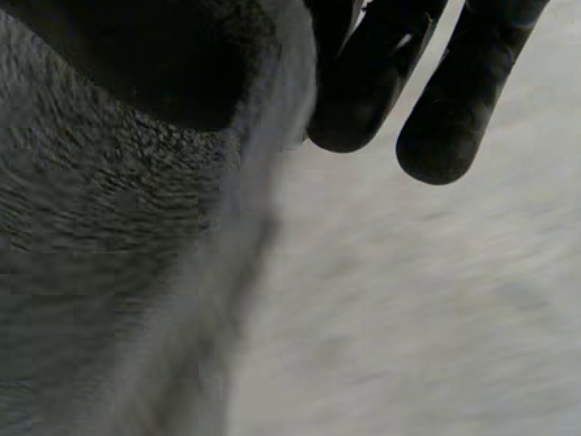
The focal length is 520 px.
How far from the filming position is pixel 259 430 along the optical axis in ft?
1.705

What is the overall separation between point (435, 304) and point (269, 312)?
17.1 cm

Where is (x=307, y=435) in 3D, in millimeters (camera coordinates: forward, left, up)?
(513, -16, -211)

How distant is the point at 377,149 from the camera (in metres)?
0.596

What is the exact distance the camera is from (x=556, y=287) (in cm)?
52.4

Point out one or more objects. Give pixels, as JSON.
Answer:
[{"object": "grey towel", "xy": [34, 269]}]

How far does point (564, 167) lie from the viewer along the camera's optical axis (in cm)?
56.0

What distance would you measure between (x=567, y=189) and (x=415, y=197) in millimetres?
158

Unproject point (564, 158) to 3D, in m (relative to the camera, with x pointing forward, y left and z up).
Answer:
(0.563, -0.299, 0.065)

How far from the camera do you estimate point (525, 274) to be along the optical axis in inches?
20.95

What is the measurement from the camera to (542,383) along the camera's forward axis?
501 mm

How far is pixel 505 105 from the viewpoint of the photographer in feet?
1.940

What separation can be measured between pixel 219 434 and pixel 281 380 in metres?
0.080

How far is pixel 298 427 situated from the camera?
0.516m

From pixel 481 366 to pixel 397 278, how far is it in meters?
0.114
